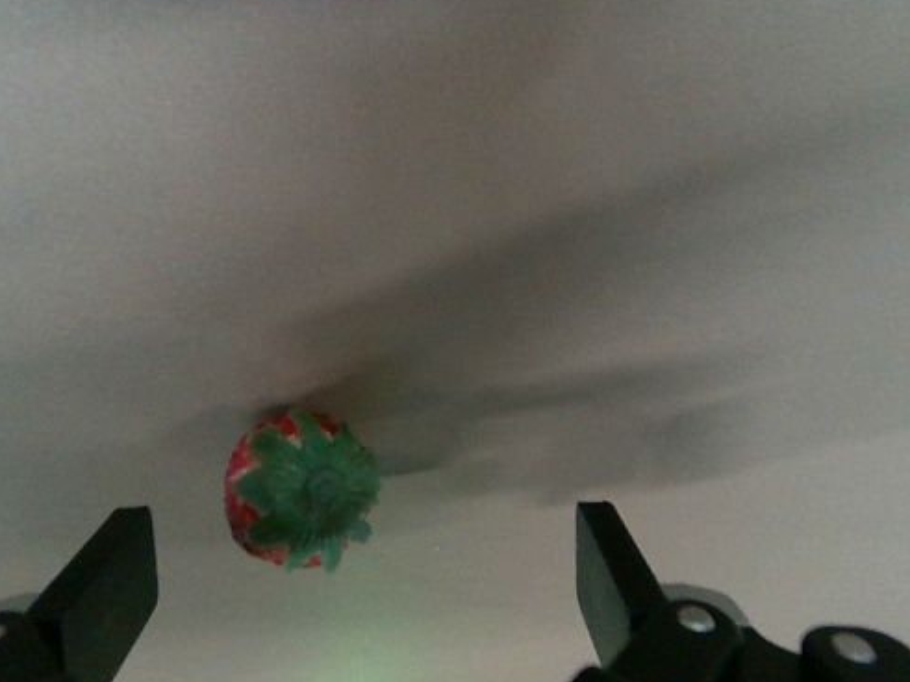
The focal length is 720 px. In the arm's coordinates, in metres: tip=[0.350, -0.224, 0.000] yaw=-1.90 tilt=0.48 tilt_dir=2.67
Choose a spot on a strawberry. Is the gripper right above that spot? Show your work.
Strawberry: at (301, 480)
Spot straight below the gripper: (367, 517)
Gap right in the image ~ -0.012 m
Gap up in the image ~ 0.019 m
Image right, in the arm's axes = (cos(yaw), sin(yaw)) = (cos(-1.90), sin(-1.90)) = (-0.323, -0.946)
Image up, in the arm's axes = (-sin(yaw), cos(yaw)) = (0.946, -0.323)
Move = gap right * image right + gap up * image up = -0.012 * (-0.323, -0.946) + 0.019 * (0.946, -0.323) = (0.022, 0.005) m
Goal = tip + move = (0.350, -0.224) + (0.022, 0.005) = (0.372, -0.219) m
Distance to move = sqrt(0.022**2 + 0.005**2) = 0.023 m
Lined up (within 0.02 m)? 0.023 >= 0.02, so no
